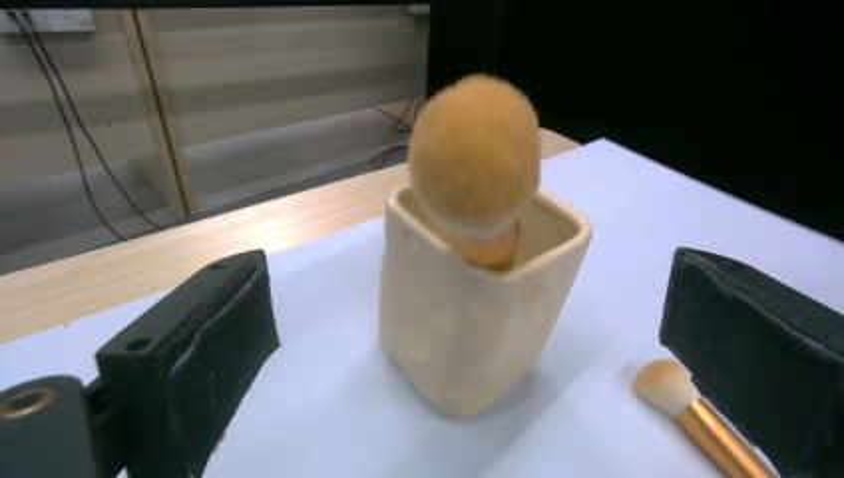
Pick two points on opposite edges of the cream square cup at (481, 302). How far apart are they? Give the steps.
Real size ~ 9.6 cm
Edges: (380, 297), (563, 307)
Size in the image = sqrt((563 - 380)**2 + (307 - 297)**2) = 183 px
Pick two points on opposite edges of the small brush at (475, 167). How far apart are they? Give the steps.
Real size ~ 4.1 cm
Edges: (409, 147), (537, 187)
Size in the image = sqrt((537 - 409)**2 + (187 - 147)**2) = 134 px
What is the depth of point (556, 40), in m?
1.030
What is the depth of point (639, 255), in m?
0.379
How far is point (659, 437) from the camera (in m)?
0.241
